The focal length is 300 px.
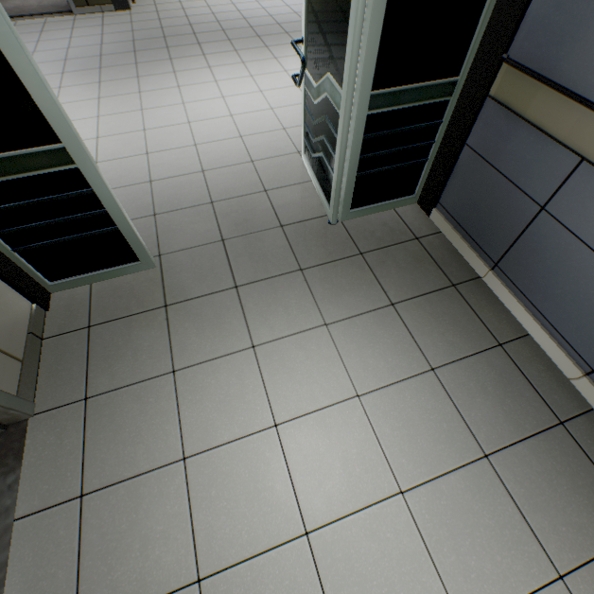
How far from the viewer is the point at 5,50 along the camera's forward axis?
3.89 feet

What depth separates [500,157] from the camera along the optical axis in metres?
1.86

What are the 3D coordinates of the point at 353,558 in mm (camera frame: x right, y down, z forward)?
(253, 1178, 1359)

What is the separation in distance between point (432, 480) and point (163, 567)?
4.34 ft

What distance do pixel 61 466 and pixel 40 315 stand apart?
1009 mm

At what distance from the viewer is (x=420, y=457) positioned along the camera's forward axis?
1.58m

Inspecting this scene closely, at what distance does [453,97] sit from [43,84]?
2265 millimetres

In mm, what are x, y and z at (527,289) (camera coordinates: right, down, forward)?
(1472, -45, 1931)

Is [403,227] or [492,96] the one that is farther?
[403,227]

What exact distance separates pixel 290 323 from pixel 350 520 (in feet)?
3.63

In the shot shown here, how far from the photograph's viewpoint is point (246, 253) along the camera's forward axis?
2.39 m

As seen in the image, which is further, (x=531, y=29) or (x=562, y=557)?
(x=531, y=29)

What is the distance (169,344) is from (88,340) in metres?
0.54

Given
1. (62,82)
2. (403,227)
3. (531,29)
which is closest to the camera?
(531,29)

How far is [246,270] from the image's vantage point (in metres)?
2.29

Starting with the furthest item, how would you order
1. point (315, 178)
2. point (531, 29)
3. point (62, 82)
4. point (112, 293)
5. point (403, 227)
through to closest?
point (62, 82) → point (315, 178) → point (403, 227) → point (112, 293) → point (531, 29)

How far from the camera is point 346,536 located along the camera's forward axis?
1402 millimetres

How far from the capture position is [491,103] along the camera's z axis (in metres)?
1.82

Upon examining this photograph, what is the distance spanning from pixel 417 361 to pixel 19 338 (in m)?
2.41

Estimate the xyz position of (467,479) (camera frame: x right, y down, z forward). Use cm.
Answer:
(86, 92, 153)

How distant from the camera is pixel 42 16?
5785 mm

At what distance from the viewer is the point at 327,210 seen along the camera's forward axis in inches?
101
